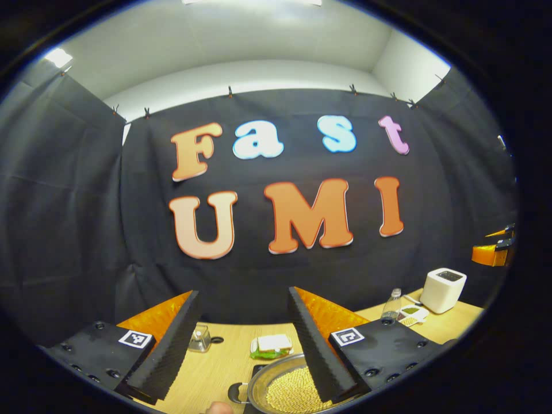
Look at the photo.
At what distance from the camera does pixel (259, 158) appear? A rough figure will do. around 756 mm
Which one is closer up, the plate located at (254, 345) or pixel (286, 107)? the plate located at (254, 345)
Depth reading at pixel (115, 318)? A rough figure will do. around 495 mm
